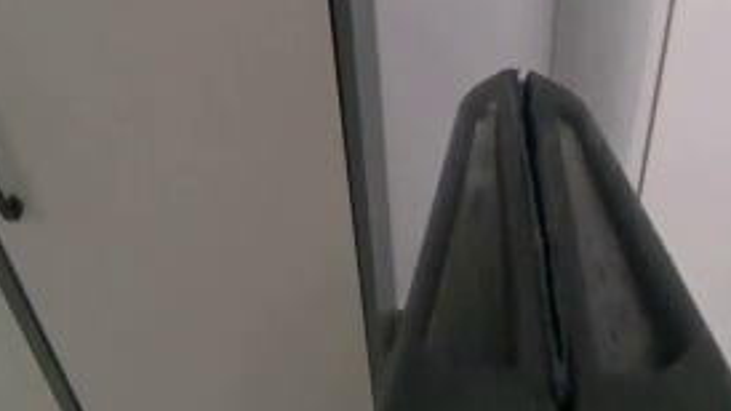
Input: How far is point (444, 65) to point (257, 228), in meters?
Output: ~0.336 meters.
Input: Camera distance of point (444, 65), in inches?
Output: ~35.0 inches.
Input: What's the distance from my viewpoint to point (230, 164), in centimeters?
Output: ~59.7 centimeters.
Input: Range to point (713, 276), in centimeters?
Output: ~69.2 centimeters.
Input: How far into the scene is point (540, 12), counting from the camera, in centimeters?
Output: ~84.2 centimeters.
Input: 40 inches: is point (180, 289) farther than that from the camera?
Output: No.
